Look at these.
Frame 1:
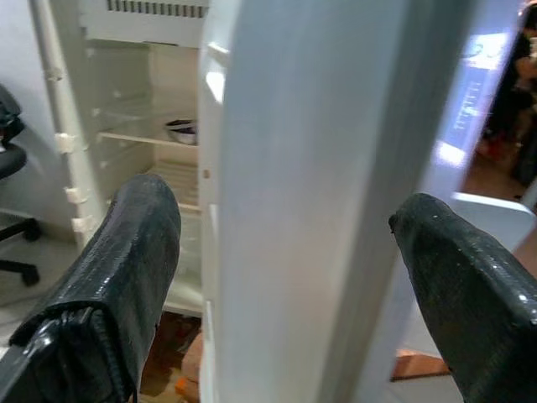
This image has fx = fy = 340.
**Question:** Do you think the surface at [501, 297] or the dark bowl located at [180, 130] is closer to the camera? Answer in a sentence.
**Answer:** Of the surface at [501, 297] and the dark bowl located at [180, 130], the one in front from the camera's view is the surface at [501, 297].

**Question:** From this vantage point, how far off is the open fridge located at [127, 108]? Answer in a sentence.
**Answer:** From the lens, the open fridge located at [127, 108] is about 88.1cm away.

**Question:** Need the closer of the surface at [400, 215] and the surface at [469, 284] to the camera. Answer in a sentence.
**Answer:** Weighing the surface at [400, 215] against the surface at [469, 284] for camera distance, the nearer is the surface at [469, 284].

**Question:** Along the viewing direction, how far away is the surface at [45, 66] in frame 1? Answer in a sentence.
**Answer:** The distance between the lens and the surface at [45, 66] in frame 1 is 70.2cm.

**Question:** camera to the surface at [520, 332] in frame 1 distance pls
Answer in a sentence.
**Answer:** The camera is separated from the surface at [520, 332] in frame 1 by 5.8cm.

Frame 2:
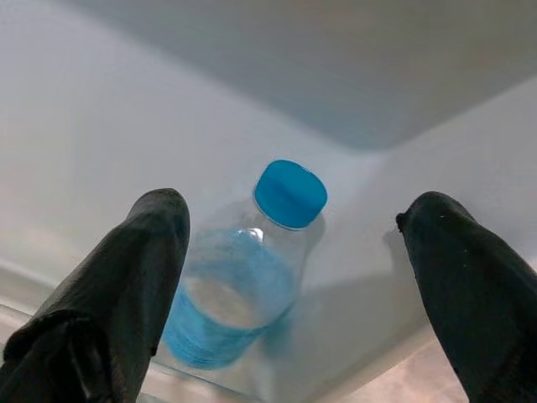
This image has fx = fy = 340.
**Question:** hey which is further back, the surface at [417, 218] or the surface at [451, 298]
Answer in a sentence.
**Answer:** Of the surface at [417, 218] and the surface at [451, 298], the one farther from the camera is the surface at [417, 218].

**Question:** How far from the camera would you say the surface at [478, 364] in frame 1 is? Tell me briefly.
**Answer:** The surface at [478, 364] in frame 1 sits 6.7cm from the camera.

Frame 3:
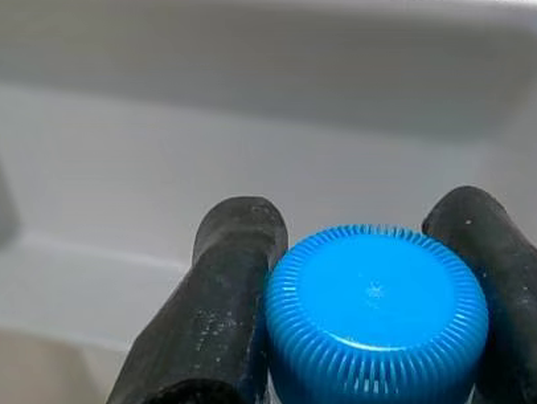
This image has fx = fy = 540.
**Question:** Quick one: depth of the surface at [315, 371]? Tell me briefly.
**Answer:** The surface at [315, 371] lies at roughly 6.3cm from the camera.

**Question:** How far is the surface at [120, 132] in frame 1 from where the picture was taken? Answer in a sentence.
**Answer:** The distance from the camera to the surface at [120, 132] in frame 1 is 77.9cm.

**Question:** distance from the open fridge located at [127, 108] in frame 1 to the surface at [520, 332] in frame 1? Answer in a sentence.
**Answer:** The Euclidean distance from the open fridge located at [127, 108] in frame 1 to the surface at [520, 332] in frame 1 measures 95.2cm.

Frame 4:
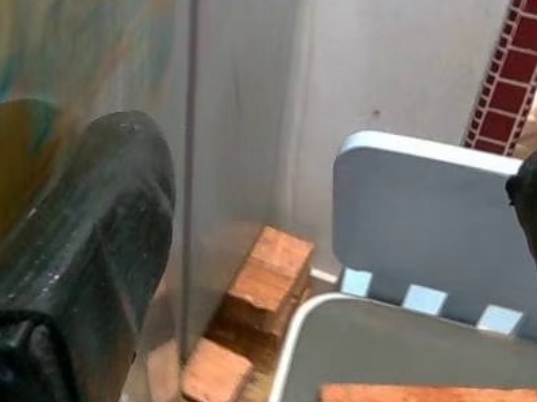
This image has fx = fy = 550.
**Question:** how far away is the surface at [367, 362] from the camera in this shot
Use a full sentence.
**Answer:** The camera's distance to the surface at [367, 362] comes out to 57.3cm.

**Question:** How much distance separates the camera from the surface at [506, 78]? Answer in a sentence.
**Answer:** The camera sees the surface at [506, 78] at a depth of 80.3cm.

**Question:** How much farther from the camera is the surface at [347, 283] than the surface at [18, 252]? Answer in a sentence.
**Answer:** The camera's distance to the surface at [347, 283] is greater than its distance to the surface at [18, 252] by 58.5cm.

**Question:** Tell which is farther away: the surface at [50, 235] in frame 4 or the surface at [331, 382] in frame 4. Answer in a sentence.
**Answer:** Looking at the surface at [50, 235] in frame 4 and the surface at [331, 382] in frame 4, the one further back is the surface at [331, 382] in frame 4.

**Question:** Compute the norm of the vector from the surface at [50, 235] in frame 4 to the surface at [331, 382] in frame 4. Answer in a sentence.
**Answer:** The estimated distance from the surface at [331, 382] in frame 4 to the surface at [50, 235] in frame 4 is 52.5cm.

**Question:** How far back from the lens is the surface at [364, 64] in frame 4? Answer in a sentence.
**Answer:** From where the picture was taken, the surface at [364, 64] in frame 4 is about 89.2cm away.

